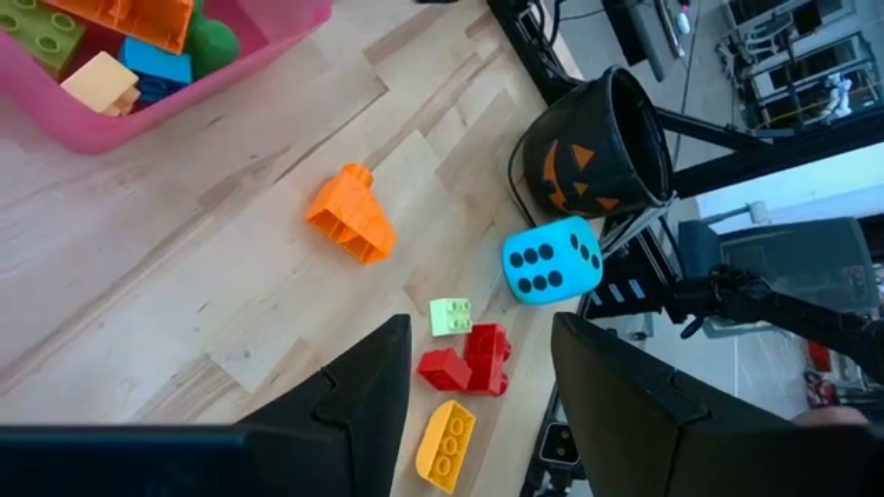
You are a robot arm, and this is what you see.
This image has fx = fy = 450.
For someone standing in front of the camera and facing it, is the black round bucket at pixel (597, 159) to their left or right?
Left
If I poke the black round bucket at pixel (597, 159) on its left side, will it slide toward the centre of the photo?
No
